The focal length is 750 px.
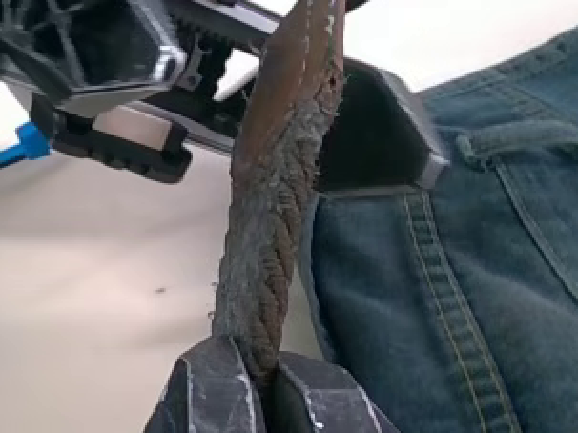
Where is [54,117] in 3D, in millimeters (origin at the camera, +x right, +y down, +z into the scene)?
(-63, -26, 199)

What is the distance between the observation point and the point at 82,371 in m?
0.252

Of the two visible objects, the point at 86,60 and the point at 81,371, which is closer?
the point at 86,60

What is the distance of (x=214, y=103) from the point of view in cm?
21.8

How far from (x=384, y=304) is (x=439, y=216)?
5.1 cm

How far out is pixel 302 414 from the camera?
0.241 ft

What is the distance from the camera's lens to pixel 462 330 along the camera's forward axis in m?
0.237

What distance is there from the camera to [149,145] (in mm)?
215

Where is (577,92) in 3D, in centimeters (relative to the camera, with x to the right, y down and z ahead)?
(12.8, -5.4, 35.6)

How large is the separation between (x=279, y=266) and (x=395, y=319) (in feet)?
0.532

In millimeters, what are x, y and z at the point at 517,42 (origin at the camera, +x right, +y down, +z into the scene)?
(116, -87, 406)

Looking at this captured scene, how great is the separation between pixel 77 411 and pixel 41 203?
0.383ft

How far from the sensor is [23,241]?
0.998ft

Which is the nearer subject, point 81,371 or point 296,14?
point 296,14

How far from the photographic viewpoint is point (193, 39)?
0.662 feet

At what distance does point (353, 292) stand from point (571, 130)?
0.122 m

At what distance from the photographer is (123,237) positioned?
0.993 ft

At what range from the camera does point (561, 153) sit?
1.010 ft

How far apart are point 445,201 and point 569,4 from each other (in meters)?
0.204

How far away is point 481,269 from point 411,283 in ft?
0.080
